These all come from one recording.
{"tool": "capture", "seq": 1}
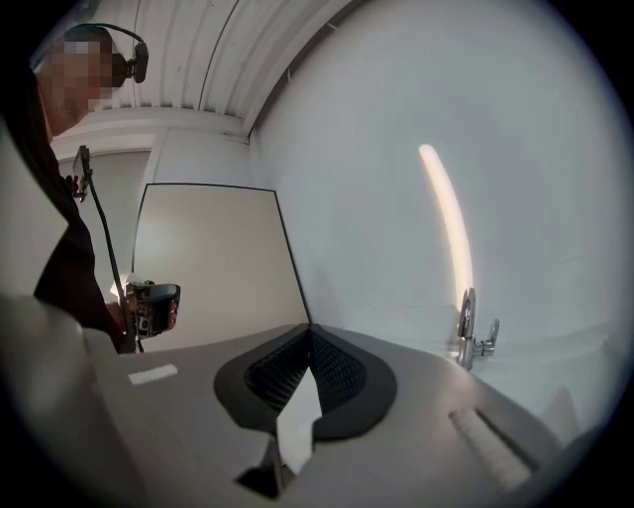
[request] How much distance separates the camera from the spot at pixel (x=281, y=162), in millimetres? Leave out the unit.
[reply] 1030
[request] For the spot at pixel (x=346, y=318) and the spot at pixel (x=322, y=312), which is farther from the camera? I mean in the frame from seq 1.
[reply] spot at pixel (x=322, y=312)
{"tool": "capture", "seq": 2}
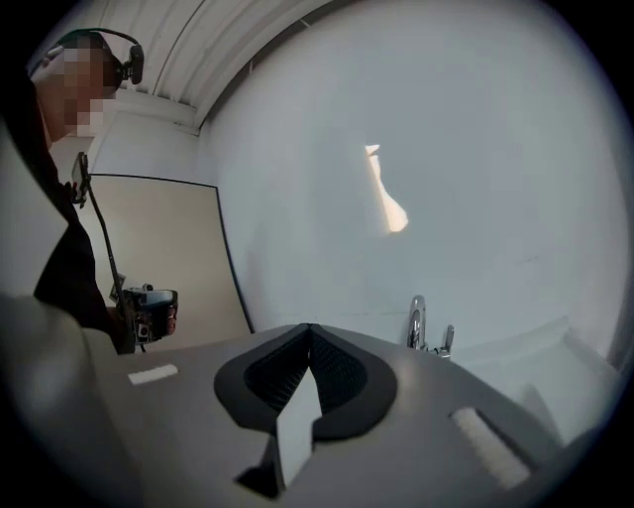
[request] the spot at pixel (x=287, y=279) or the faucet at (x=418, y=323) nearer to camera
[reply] faucet at (x=418, y=323)
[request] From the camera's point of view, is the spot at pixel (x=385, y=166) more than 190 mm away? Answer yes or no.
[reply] yes
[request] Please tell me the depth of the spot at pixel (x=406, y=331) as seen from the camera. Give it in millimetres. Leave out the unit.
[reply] 367
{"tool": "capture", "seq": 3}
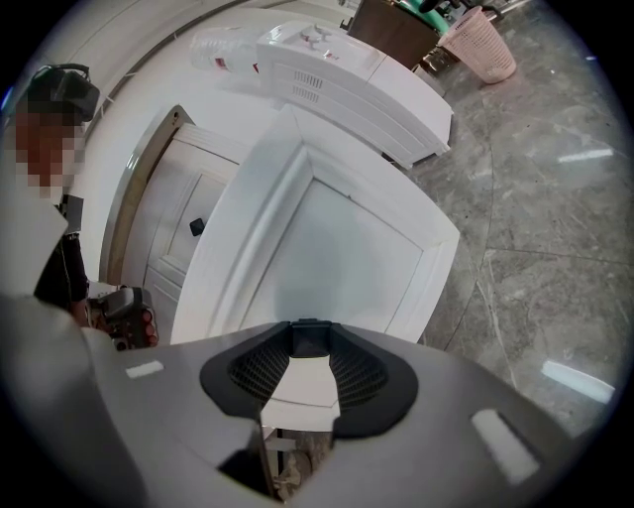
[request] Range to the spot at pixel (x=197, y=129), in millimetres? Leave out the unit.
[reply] 242
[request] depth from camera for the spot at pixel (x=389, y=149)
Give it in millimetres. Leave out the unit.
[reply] 600
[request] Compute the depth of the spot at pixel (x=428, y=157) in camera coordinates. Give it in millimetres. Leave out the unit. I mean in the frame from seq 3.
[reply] 519
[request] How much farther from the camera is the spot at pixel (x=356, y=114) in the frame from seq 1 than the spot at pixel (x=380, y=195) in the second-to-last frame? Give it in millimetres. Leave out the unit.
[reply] 141
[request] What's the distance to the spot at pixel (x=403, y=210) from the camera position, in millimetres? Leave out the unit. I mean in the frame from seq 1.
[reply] 455
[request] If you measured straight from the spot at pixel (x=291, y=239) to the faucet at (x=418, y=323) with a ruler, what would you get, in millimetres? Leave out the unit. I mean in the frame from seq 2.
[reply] 481
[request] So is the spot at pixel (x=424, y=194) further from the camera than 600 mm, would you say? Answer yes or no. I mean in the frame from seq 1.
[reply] no
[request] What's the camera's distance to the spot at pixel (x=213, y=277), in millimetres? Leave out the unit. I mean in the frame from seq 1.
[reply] 683
